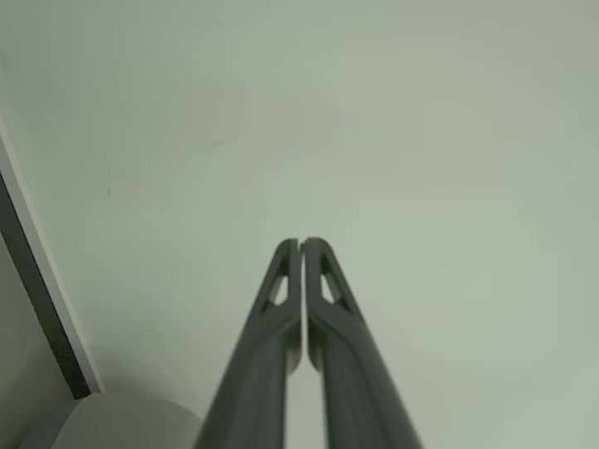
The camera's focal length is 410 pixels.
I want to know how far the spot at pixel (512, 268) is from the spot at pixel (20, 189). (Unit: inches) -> about 31.0 inches
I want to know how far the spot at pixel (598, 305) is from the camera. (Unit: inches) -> about 27.4 inches
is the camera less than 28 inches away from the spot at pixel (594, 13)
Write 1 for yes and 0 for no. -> 1
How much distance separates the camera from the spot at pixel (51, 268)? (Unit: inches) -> about 26.6 inches
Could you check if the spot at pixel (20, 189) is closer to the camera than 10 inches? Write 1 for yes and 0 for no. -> 0
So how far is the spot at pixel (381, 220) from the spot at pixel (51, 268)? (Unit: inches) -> about 21.9 inches
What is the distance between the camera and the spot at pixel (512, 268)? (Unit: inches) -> about 26.3 inches
